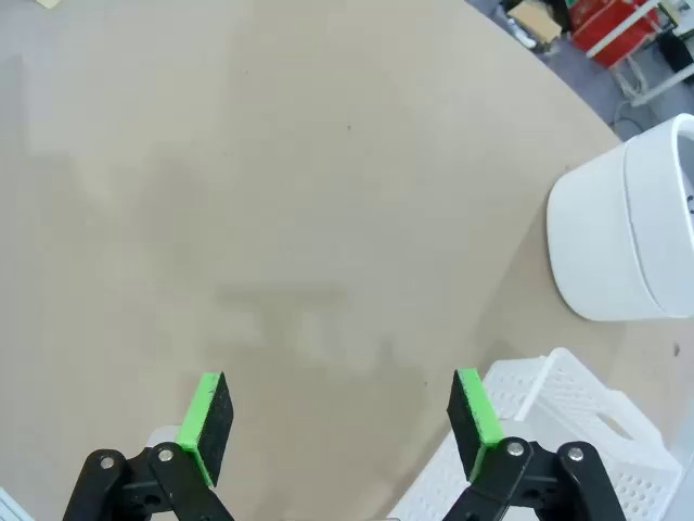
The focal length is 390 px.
Which one is closer up, point (x=635, y=115) or point (x=574, y=223)? -> Point (x=574, y=223)
Checking: how far is point (x=128, y=239) from my camera right now? Round it. Write numbers in words. -> Twenty-three centimetres
What's the z-distance of point (x=93, y=96) from the camera? Round it. Write numbers in words. -> Twenty-four centimetres
distance from camera to point (x=609, y=58)? Round it. Write numbers in words. -> One hundred fifty centimetres
Guess how far point (x=296, y=313) is from the lens. Round it. Write numbers in words. -> Twenty-five centimetres
Please compute the straight-line distance between point (x=574, y=223) and point (x=296, y=313). Round it. Write numbers in words. -> Twenty-one centimetres
Let me know the depth of point (x=275, y=233). Round it. Write numbers in words. -> Twenty-five centimetres
